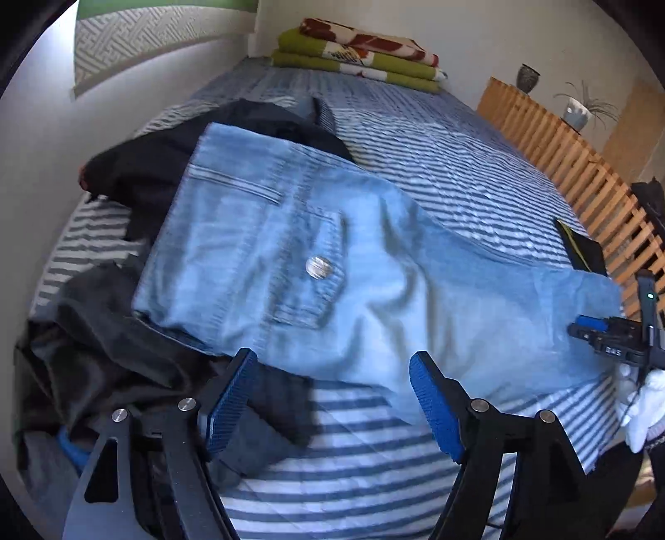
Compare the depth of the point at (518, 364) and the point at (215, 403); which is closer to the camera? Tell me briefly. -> The point at (215, 403) is nearer the lens.
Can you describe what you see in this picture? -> A light blue denim garment and some dark clothes lie on a bed with a blue and white striped cover, with gripper fingers with blue pads in the foreground and another gripper at the right.
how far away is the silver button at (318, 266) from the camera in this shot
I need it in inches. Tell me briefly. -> It's 9 inches away.
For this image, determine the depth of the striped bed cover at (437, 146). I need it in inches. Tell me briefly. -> The camera is 22 inches from the striped bed cover at (437, 146).
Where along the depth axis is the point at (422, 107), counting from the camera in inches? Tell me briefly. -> Roughly 31 inches from the viewpoint.
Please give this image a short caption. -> Clothes laid out on a striped bed
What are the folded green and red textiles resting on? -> They are resting on the far end of the bed, near the wall.
